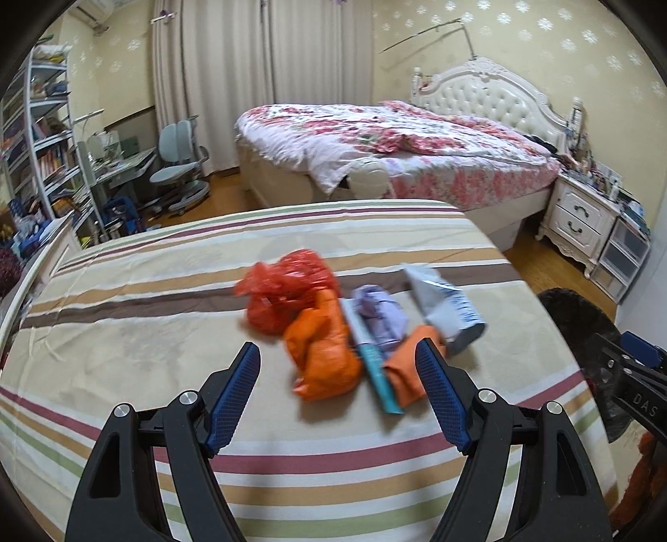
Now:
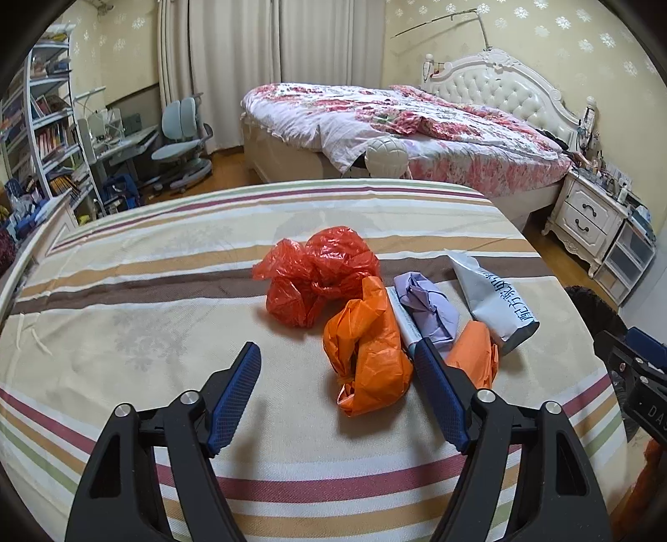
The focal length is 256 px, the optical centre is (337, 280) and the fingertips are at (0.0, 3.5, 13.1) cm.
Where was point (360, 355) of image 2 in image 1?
[310, 351]
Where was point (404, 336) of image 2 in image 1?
[354, 338]
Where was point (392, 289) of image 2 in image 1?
[351, 300]
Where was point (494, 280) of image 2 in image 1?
[445, 288]
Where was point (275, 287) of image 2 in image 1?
[252, 301]
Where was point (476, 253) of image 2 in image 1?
[438, 264]
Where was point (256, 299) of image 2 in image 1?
[239, 312]
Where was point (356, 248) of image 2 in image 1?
[316, 267]
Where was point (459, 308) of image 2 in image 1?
[410, 314]
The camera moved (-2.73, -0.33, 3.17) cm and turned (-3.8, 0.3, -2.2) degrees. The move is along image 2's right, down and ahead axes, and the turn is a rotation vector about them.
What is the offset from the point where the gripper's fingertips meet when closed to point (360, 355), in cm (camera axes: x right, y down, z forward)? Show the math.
In image 1: (310, 351)
Lens distortion: small
Without the rotation = (310, 351) rotated by (3.8, -0.3, 2.2) degrees = (307, 332)
Shift in x = 307 - 360 = -53 px
Pixels from centre = 307 - 337 = -30 px
Depth = (focal length * move right - pixels from centre * move ahead) / shift = (256 * (-2.73) - (-30) * 3.17) / (-53) = (-698.88 - (-95.1)) / (-53) = -603.78 / (-53) = 11.4 cm
Right of the camera = (x - centre x) * depth / focal length = (360 - 337) * 11.4 / 256 = 1.0 cm
Down from the camera = (y - centre y) * depth / focal length = (355 - 280) * 11.4 / 256 = 3.3 cm
Offset = (right, down, depth) - fingertips = (1.0, 3.3, 11.4) - (0.0, 3.5, 13.1) = (1.0, -0.2, -1.7) cm
If I closed now, would that point be between the fingertips? yes
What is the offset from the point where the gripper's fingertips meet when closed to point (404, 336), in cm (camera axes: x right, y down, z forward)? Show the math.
In image 1: (354, 338)
Lens distortion: small
Without the rotation = (354, 338) rotated by (3.8, -0.3, 2.2) degrees = (351, 321)
Shift in x = 351 - 404 = -53 px
Pixels from centre = 351 - 337 = 14 px
Depth = (focal length * move right - pixels from centre * move ahead) / shift = (256 * (-2.73) - 14 * 3.17) / (-53) = (-698.88 - 44.38) / (-53) = -743.26 / (-53) = 14.0 cm
Right of the camera ≈ 3.8 cm
Down from the camera ≈ 3.2 cm
Offset = (right, down, depth) - fingertips = (3.8, 3.2, 14.0) - (0.0, 3.5, 13.1) = (3.8, -0.3, 0.9) cm
If I closed now, would that point be between the fingertips? maybe
